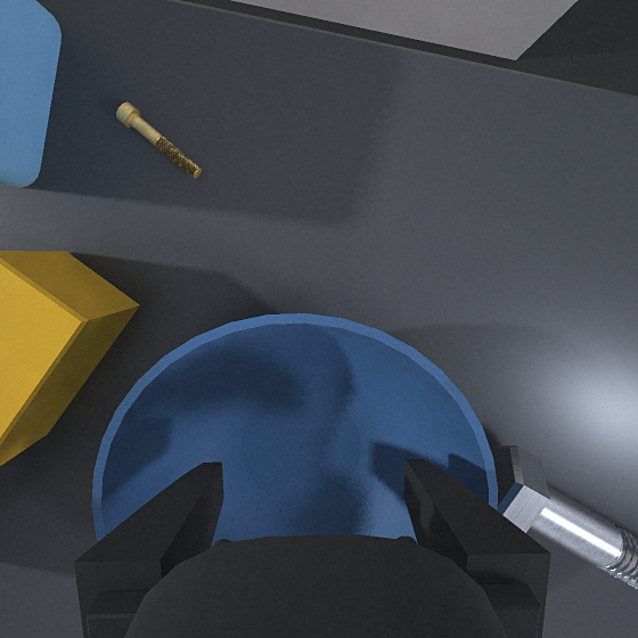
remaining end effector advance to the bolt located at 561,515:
1.4 centimeters
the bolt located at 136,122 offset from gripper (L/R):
Left 6.6 centimeters
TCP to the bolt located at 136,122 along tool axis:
3.6 centimeters
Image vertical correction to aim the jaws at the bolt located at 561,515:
Down
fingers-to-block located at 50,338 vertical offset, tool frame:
Up 4.9 centimeters
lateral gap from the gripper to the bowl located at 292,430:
Left 0.9 centimeters
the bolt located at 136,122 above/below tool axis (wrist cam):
Up 12.4 centimeters
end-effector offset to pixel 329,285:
Right 0.7 centimeters; up 6.3 centimeters; forward 4.1 centimeters
